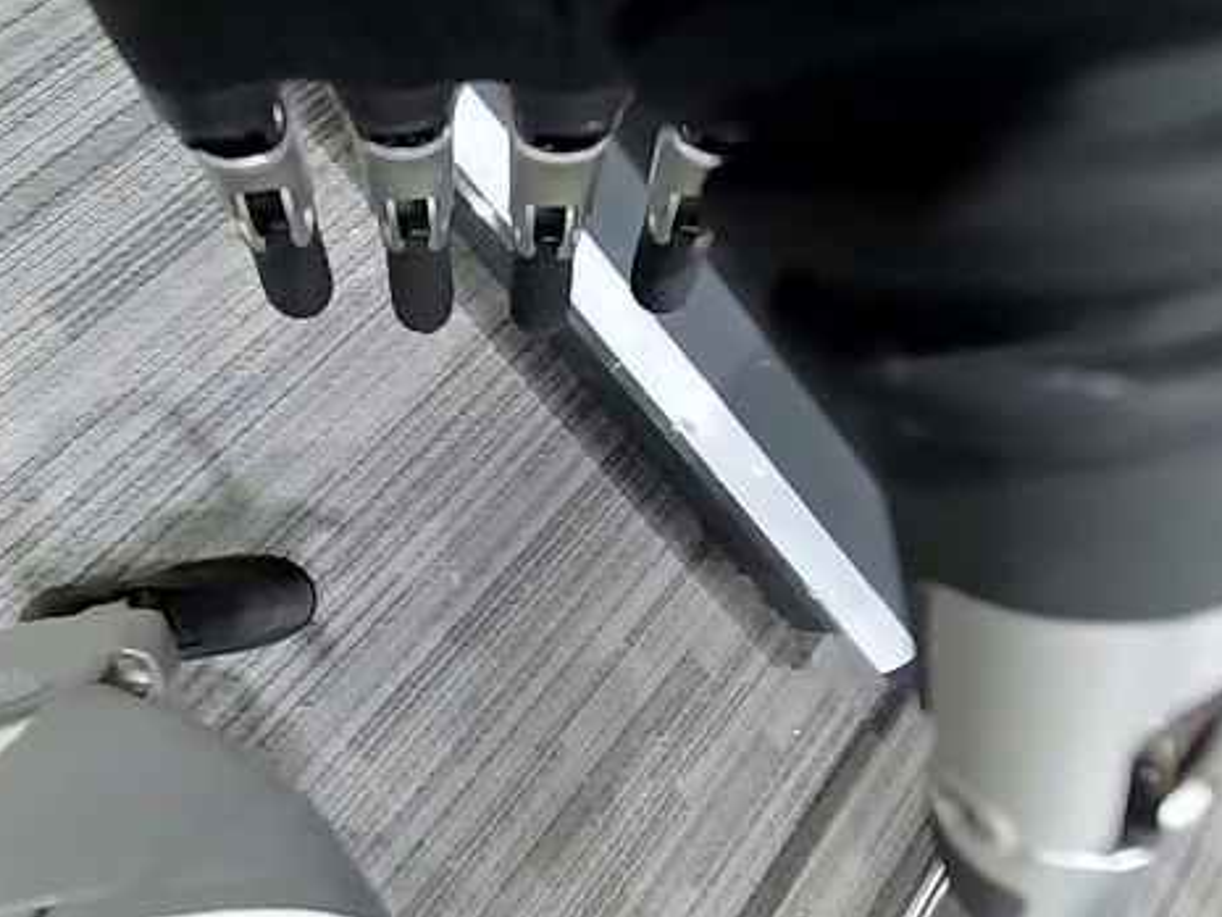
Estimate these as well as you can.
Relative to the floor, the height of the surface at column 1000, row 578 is 59.7 centimetres.
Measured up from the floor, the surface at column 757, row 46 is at 60.7 centimetres.
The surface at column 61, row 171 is 0.0 centimetres above the floor.
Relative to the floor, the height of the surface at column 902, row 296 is 61.3 centimetres.
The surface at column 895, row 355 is 61.1 centimetres above the floor.
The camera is 64.5 centimetres above the floor.
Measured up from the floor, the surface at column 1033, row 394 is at 61.7 centimetres.
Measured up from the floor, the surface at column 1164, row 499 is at 60.9 centimetres.
